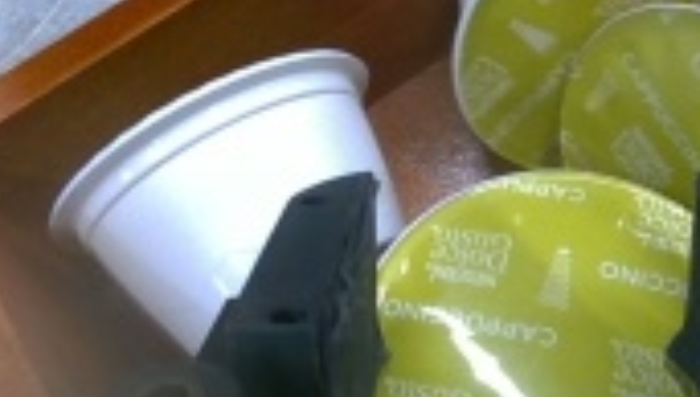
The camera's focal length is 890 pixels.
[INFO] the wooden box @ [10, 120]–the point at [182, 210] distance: 28 mm
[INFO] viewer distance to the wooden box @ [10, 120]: 128 mm
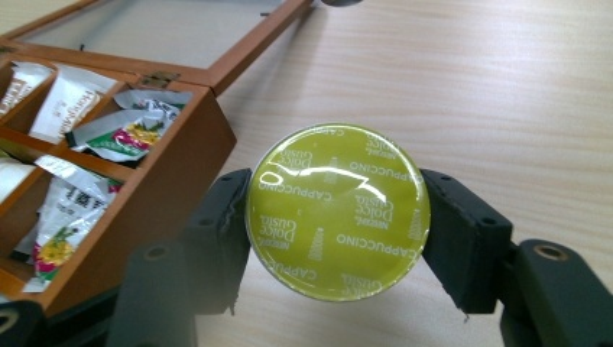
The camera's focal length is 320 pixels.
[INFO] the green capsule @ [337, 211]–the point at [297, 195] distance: 12 mm
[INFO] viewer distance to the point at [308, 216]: 86 mm
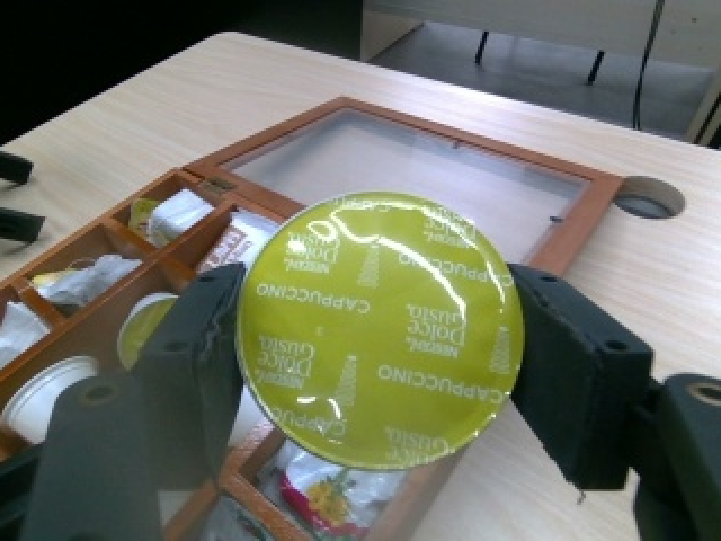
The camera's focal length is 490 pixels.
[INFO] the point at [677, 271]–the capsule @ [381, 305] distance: 305 mm
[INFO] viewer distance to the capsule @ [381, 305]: 86 mm
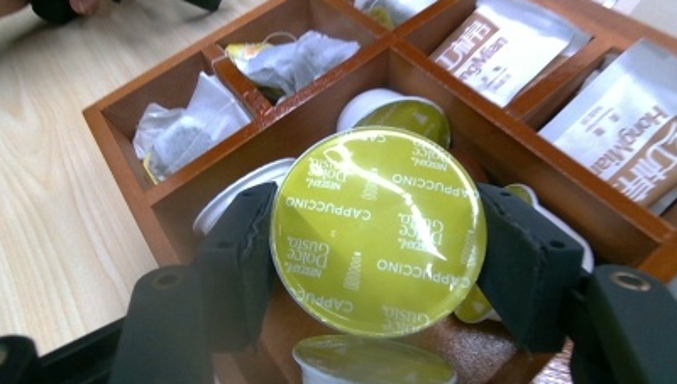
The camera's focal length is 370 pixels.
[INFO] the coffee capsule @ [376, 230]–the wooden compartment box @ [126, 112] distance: 150 mm
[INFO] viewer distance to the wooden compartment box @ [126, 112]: 175 mm
